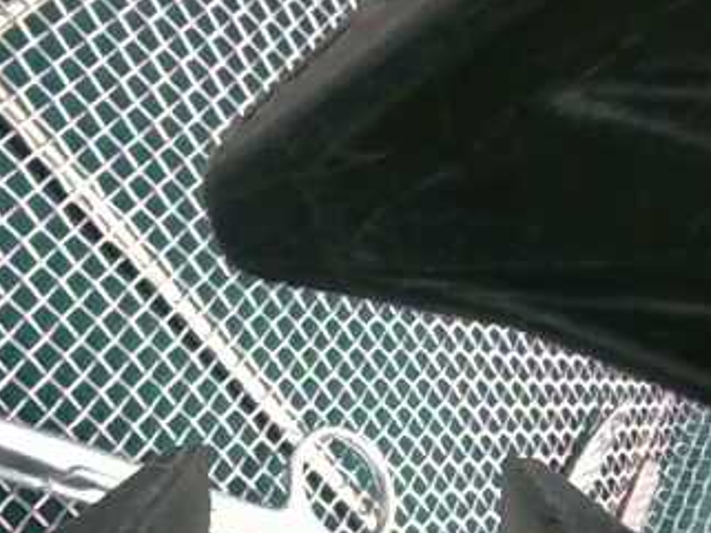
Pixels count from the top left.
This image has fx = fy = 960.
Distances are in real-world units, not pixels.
Q: how far between the spot at (94,228) and the spot at (222,102)
A rough figure will do. Reply in plain English.
A: roughly 2 inches
Q: The spot at (333,301) is less than 20 inches from camera, true?
A: yep
Q: Which sits in front relative to the camera, the spot at (94,288) or the spot at (222,102)? Reply in plain English.
A: It's the spot at (94,288).
